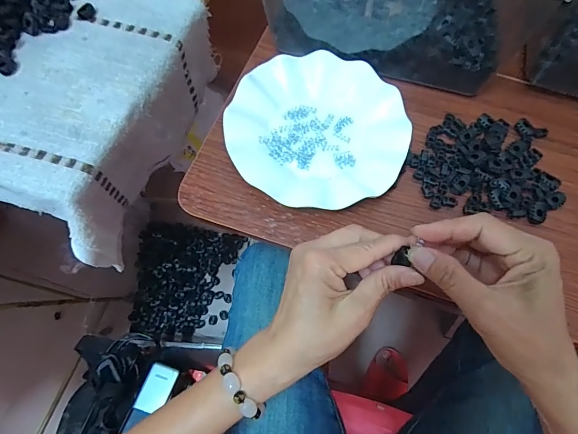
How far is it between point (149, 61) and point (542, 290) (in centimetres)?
47.5

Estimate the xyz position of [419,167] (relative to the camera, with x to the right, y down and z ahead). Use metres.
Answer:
(0.137, -0.051, 0.354)

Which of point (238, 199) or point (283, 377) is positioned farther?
point (238, 199)

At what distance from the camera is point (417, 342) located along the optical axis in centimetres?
75.6

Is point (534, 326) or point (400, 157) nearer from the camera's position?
point (534, 326)

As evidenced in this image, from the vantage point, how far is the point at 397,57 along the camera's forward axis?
1.237 feet

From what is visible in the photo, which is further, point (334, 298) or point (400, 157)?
point (400, 157)

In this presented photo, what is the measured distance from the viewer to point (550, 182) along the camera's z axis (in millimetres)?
337

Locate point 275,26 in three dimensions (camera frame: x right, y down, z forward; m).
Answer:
(-0.014, -0.214, 0.399)

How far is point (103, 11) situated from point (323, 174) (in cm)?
38.3

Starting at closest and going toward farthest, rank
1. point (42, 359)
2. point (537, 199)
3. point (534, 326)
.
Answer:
point (534, 326) < point (537, 199) < point (42, 359)

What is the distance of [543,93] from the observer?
0.39 meters

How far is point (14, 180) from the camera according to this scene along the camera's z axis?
1.313 feet

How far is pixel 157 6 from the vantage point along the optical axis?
0.49 meters

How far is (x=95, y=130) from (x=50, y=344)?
61.8cm

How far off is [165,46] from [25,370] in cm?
73.5

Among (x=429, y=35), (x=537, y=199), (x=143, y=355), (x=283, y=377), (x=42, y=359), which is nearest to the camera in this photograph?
(x=283, y=377)

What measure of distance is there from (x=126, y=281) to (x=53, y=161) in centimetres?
47.6

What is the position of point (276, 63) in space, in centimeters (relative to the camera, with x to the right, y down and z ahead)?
(-1.2, -16.9, 39.0)

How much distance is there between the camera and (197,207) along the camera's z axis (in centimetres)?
35.3

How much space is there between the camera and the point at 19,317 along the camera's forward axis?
0.75m

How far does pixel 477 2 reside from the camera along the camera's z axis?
16.19 inches
